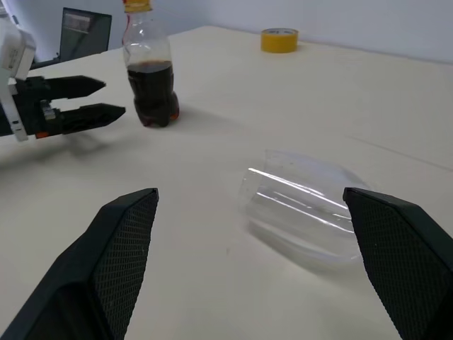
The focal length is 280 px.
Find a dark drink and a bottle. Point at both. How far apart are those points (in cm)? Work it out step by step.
Dark drink: pixel (150, 77), depth: about 34.2 cm
Bottle: pixel (145, 42), depth: about 32.4 cm
Offset across the image: about 3.6 cm
Depth offset = 34.2 - 32.4 = 1.8 cm
Distance = sqrt(offset across the image^2 + depth offset^2) = sqrt(3.6^2 + 1.8^2) = 4.0 cm
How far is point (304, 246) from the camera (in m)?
0.22
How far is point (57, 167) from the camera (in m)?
0.32
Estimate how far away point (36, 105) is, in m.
0.30
